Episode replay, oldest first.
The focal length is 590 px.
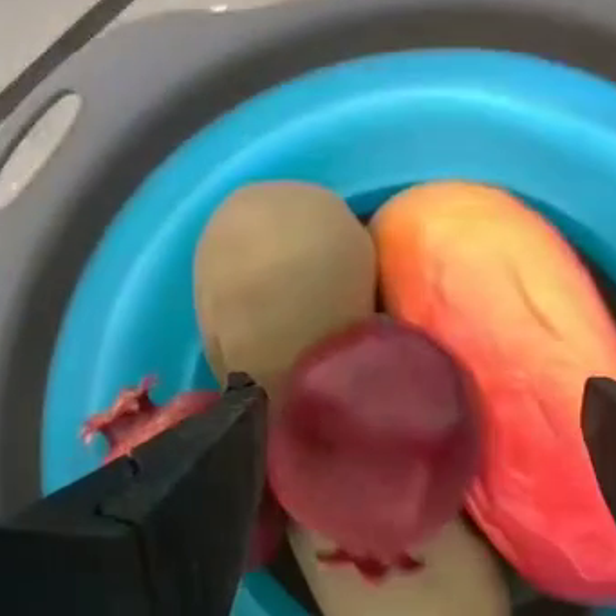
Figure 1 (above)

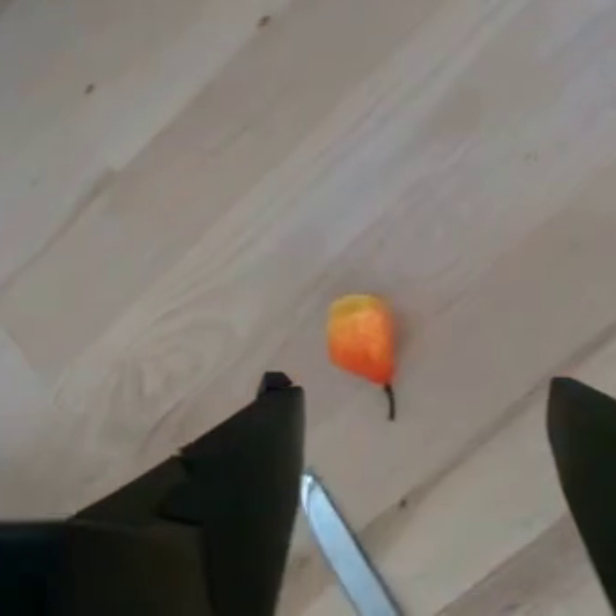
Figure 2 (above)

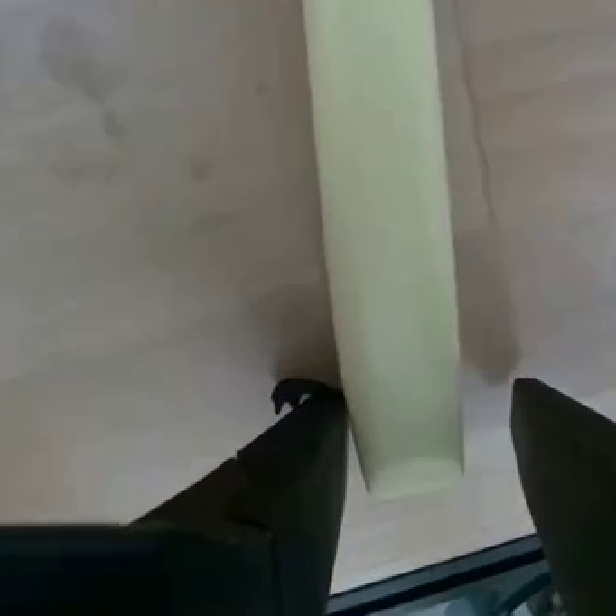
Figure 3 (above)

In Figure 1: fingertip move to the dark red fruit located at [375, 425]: 9 millimeters left, 5 millimeters down and 2 millimeters back
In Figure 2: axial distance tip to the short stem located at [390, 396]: 118 millimeters
